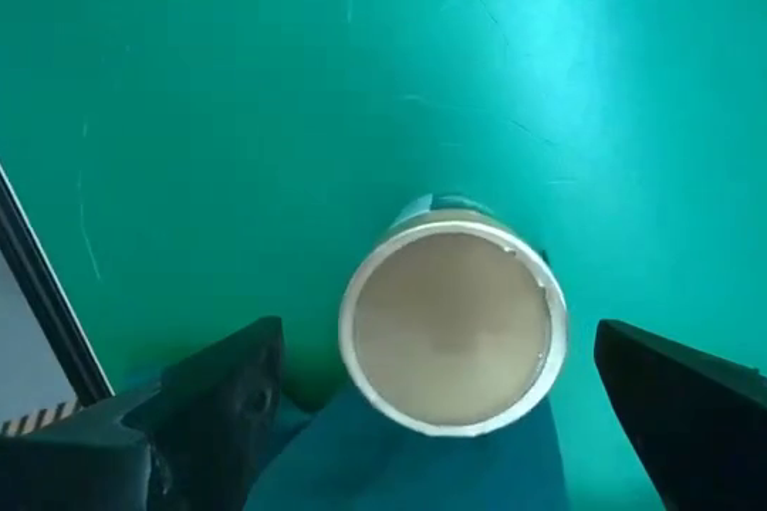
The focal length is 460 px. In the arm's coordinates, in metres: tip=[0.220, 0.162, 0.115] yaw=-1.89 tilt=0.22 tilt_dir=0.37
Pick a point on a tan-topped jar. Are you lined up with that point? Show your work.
Tan-topped jar: pixel (453, 330)
Going straight down, the gripper lands at: (447, 326)
Error right in the picture ≈ 0.001 m
Error up in the picture ≈ -0.001 m
Picture right, in the arm's axes = (cos(yaw), sin(yaw)) = (cos(-1.89), sin(-1.89)) = (-0.314, -0.949)
Picture up, in the arm's axes = (-sin(yaw), cos(yaw)) = (0.949, -0.314)
Move = error right × picture right + error up × picture up = 0.001 × (-0.314, -0.949) + (-0.001) × (0.949, -0.314) = (-0.001, -0.001) m
Goal = tip + move = (0.220, 0.162) + (-0.001, -0.001) = (0.219, 0.161) m
Distance to move = √((-0.001)² + (-0.001)²) = 0.001 m
Lined up (within 0.02 m)? 0.001 < 0.02, so yes
